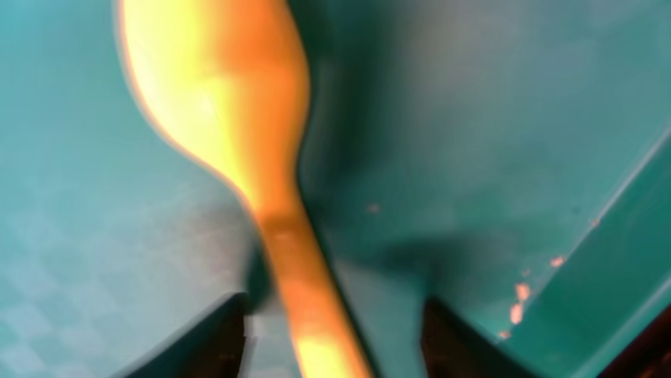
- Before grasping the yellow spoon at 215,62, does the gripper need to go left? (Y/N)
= Y
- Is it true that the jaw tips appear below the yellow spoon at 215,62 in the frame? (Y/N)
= Y
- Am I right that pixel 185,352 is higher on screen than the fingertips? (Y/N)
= N
